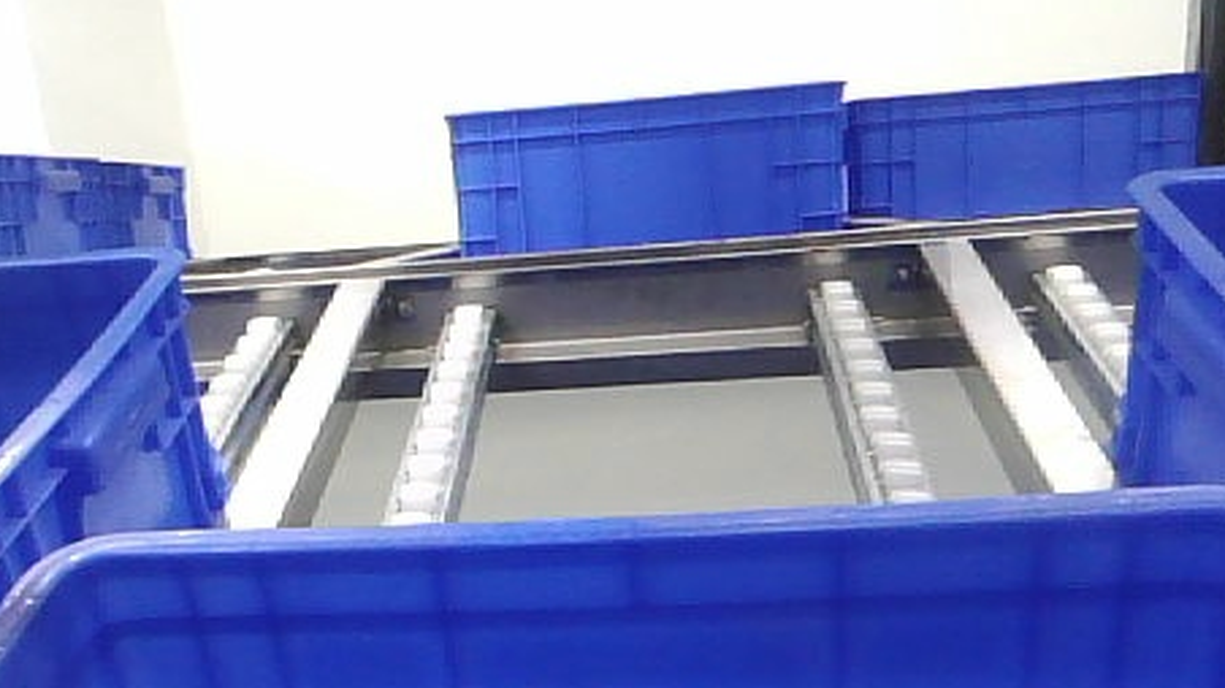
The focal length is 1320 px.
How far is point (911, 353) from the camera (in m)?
1.030
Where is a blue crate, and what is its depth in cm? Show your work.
Pixel: (711, 163)
Edges: (455, 188), (841, 155)
Span in the image = √((841 - 455)² + (188 - 155)²) = 387 px
Actual span ≈ 40.3 cm
Depth = focal length · actual span / span in the image = 1320 · 40.3 / 387 = 137.5 cm
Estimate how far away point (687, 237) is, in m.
1.415
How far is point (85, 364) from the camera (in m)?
0.631
